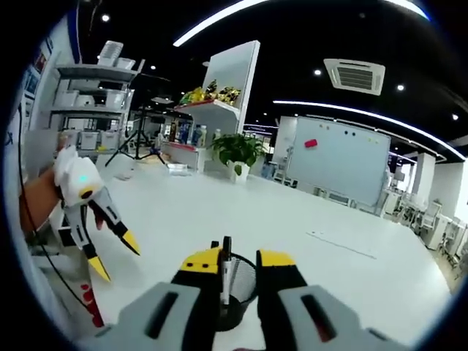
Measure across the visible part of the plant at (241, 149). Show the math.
Real size ≈ 33.3 cm
Opposite edges: (213, 149), (264, 150)
Size in the image = √((264 − 213)² + (150 − 149)²) = 51 px
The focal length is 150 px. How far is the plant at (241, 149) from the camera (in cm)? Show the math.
Depth = focal length × real size / size in the image = 150 × 33.3 / 51 = 97.9 cm
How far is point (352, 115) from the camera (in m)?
3.395
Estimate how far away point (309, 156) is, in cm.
125.4
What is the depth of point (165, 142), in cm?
138.7
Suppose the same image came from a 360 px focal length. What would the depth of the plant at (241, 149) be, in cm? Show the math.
Depth = focal length × real size / size in the image = 360 × 33.3 / 51 = 235.1 cm
